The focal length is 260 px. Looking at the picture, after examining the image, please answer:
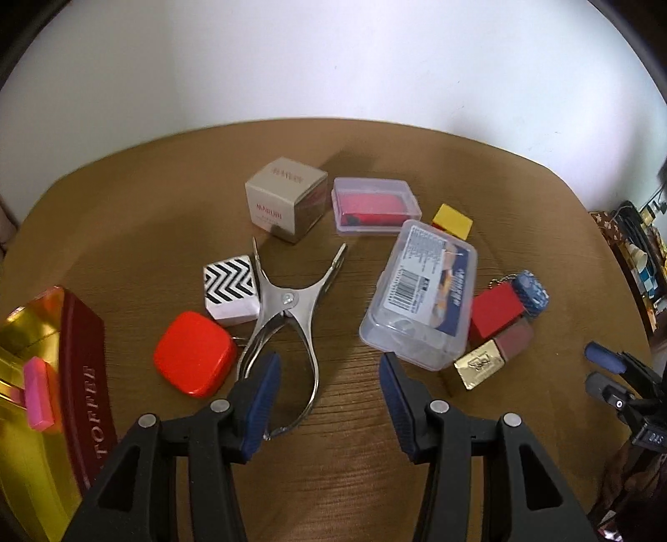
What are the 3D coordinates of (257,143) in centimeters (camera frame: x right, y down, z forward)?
(-9.9, -18.5, 29.5)

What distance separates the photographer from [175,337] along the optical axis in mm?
140

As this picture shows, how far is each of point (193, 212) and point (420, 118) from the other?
375mm

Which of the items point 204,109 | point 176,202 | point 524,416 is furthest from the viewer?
point 204,109

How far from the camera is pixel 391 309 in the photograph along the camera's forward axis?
0.485 feet

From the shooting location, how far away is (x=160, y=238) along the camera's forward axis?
20.4 centimetres

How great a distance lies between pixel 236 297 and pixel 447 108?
1.451 feet

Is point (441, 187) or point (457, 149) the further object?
point (457, 149)

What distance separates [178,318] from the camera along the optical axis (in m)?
0.15

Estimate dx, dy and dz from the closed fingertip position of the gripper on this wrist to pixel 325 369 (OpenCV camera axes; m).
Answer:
(-0.004, 0.021, 0.030)

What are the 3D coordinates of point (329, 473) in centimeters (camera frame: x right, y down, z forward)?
(-0.2, 11.6, 12.5)

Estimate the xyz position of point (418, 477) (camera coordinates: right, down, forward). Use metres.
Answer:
(0.056, 0.127, 0.126)

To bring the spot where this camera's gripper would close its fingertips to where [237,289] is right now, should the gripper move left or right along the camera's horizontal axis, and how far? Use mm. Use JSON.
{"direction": "left", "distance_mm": 57}

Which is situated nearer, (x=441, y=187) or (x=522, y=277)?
(x=522, y=277)

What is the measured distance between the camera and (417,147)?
0.33m

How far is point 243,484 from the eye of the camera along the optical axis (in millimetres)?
115

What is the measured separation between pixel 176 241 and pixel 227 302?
110 mm

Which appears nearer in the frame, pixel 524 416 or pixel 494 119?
pixel 524 416

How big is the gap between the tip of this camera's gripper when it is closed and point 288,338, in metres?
0.05

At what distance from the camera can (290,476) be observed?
12.2 centimetres

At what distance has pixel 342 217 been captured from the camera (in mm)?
209

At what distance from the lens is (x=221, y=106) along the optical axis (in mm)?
303

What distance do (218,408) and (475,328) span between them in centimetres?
17.3

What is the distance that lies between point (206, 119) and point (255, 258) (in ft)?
1.01

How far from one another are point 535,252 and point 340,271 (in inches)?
9.58

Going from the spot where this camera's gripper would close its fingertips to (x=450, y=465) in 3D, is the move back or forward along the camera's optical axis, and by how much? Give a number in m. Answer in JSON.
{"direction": "back", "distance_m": 0.082}

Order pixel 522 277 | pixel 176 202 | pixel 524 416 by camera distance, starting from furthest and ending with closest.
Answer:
pixel 176 202, pixel 522 277, pixel 524 416
